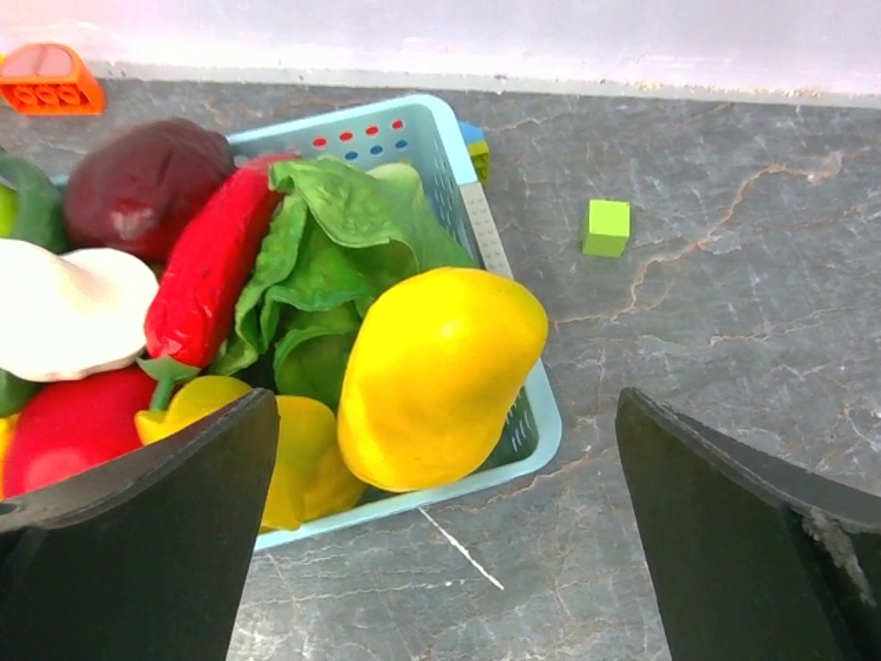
**When shrinking the frame from the right edge only, which survives the crop longest, the red fruit at (76, 420) or the green cube at (607, 219)?**
the red fruit

**Going from the bottom of the image toward the top, which do you get to later: the green cube at (607, 219) or the red fruit at (76, 420)?**
the green cube

**After spinning the image half a turn, is the red fruit at (76, 420) on the right-hand side?**
yes

**Raising the minimum range of a depth filter until one of the green cube at (607, 219) or the red fruit at (76, 420) is dropped, which goes first?**
the red fruit

**Suppose a robot must pull the green cube at (607, 219), not push it, so it ends up further off-centre in the image. Which side of the green cube at (607, 219) should the gripper hold, left or right?**
right

**If I tell someone to run a cable straight from the camera to one object, which needs more cable, the red fruit at (76, 420) or the green cube at (607, 219)?**
the green cube

